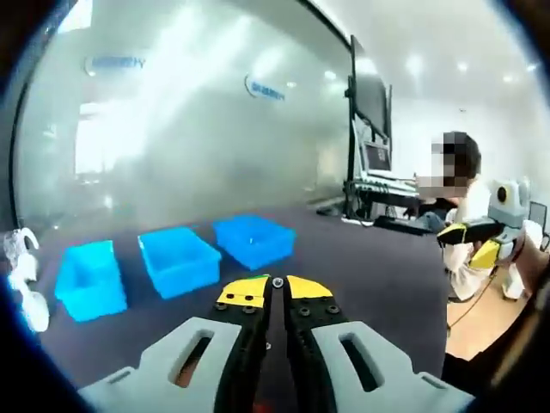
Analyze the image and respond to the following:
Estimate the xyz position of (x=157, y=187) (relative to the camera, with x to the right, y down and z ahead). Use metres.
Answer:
(-0.380, -0.033, 0.473)

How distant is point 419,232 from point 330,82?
1.154 m

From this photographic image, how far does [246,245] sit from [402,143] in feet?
11.874

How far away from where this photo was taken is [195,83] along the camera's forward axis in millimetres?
484

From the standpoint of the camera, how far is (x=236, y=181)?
0.697 metres

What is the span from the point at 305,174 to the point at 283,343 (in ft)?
3.054

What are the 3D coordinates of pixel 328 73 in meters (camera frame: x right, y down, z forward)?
(0.354, -0.908, 1.078)

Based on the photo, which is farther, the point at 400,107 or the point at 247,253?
the point at 400,107

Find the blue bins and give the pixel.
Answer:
[176, 258]

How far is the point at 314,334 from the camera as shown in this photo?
0.178 ft

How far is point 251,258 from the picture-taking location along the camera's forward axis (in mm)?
308

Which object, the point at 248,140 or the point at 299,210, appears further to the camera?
the point at 299,210

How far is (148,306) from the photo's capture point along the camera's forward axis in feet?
0.558

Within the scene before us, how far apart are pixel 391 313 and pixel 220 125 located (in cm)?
69.9

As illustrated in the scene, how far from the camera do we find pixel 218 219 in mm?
606

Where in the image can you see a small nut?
(278,281)

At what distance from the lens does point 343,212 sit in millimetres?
721

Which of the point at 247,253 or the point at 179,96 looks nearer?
the point at 247,253

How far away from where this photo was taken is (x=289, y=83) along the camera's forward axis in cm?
81.0
